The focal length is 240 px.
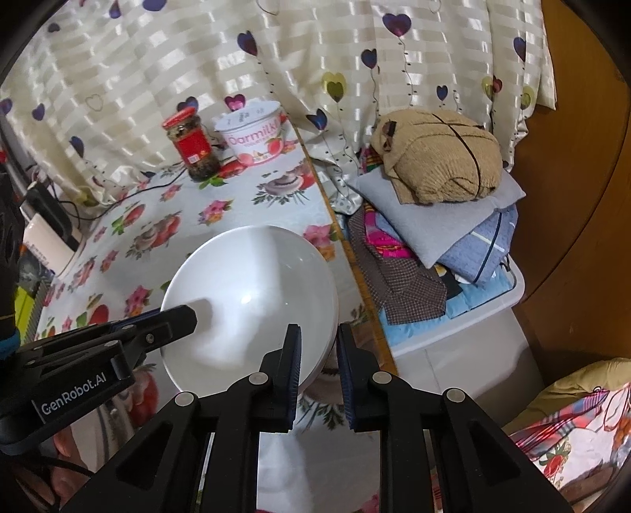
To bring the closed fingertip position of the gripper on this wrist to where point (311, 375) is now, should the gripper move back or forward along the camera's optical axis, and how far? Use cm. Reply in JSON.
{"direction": "back", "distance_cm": 2.1}

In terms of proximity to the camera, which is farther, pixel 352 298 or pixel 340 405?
pixel 352 298

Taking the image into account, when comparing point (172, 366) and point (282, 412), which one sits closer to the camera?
point (282, 412)

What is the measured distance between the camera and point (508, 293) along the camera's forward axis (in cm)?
47.7

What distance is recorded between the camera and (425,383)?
0.704 meters

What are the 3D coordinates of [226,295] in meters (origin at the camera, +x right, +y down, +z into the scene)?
(-0.065, 0.020, 0.170)

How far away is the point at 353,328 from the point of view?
0.608 feet

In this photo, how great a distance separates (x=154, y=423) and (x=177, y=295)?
0.351 feet

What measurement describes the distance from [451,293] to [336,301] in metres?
0.478

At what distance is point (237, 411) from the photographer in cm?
6.1

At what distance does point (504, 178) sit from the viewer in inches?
18.42

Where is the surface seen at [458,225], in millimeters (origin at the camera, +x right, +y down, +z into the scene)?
(285, -84, 416)

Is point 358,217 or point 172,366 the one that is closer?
point 172,366

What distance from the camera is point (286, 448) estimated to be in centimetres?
14.4

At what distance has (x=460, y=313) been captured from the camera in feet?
1.569

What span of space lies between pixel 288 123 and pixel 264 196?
22.6 centimetres

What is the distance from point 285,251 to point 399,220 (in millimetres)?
373

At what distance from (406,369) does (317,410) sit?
715 millimetres

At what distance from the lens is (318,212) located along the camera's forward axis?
0.883 feet

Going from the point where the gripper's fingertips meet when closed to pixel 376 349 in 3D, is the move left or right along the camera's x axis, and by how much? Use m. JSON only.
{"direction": "right", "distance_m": 0.044}

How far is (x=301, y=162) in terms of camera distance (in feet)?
1.120

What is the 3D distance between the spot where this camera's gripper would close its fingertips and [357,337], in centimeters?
6.3

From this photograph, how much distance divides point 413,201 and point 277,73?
1.184 ft

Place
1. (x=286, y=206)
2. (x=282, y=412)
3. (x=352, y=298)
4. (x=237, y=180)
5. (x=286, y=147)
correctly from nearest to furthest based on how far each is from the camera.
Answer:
(x=282, y=412) → (x=352, y=298) → (x=286, y=206) → (x=237, y=180) → (x=286, y=147)

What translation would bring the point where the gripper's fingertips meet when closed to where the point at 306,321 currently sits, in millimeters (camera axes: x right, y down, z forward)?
(-7, -2, 25)

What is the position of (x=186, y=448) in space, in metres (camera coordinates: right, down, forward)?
(-0.037, 0.051, 0.048)

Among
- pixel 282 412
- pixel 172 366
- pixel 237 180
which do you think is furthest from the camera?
pixel 237 180
